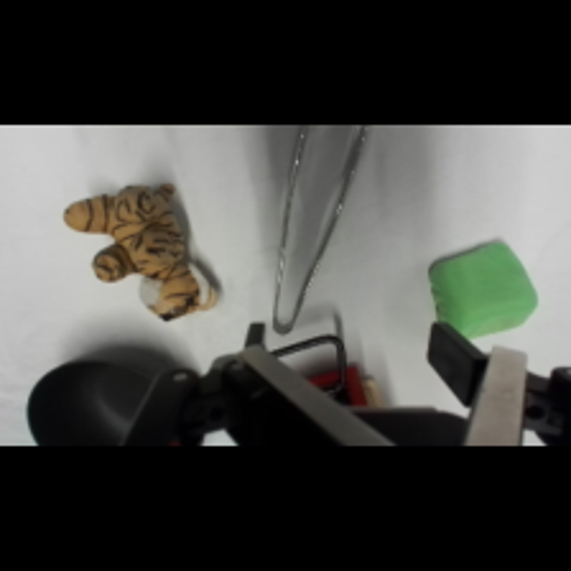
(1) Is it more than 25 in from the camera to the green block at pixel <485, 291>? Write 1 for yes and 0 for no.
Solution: 0
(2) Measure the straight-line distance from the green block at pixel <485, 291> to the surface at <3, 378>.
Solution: roughly 21 in
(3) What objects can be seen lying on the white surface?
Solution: Plush toy, metal tongs, green block, black bowl, and a partly hidden red item
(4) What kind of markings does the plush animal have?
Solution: It has dark stripes over orange-tan fabric, like a tiger.
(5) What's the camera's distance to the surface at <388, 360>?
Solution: That's 14 in.
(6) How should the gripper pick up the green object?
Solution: Close the jaws gently on two opposite sides
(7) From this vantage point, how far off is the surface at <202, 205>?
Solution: 12 in from the camera.
